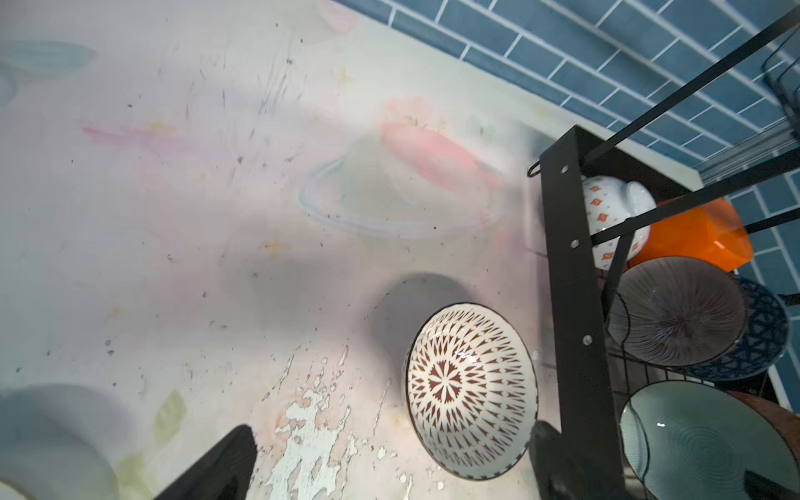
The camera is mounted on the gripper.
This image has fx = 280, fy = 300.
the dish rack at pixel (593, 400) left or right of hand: right
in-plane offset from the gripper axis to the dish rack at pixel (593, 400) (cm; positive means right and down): [17.7, 11.1]
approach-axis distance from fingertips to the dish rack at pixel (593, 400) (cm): 10.6
